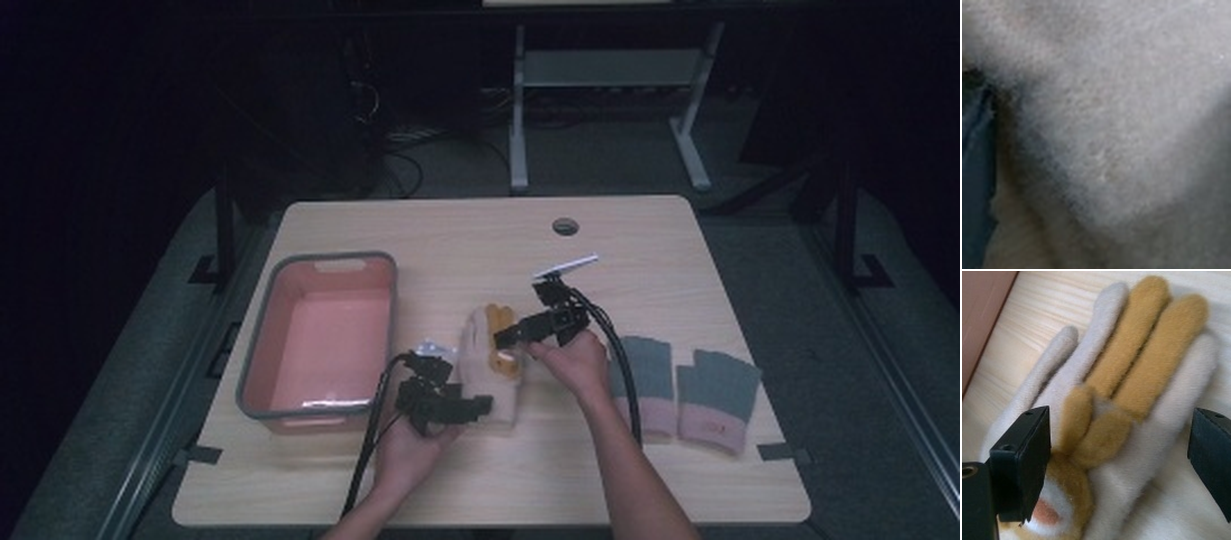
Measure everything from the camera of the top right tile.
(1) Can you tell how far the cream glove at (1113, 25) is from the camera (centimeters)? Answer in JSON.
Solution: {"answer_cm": 8.8}
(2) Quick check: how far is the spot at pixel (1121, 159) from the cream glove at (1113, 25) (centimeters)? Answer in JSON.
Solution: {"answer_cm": 2.1}
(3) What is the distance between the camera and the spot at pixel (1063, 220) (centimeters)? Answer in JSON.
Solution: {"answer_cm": 9.4}
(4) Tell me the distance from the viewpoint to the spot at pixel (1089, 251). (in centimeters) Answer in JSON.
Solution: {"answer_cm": 9.8}
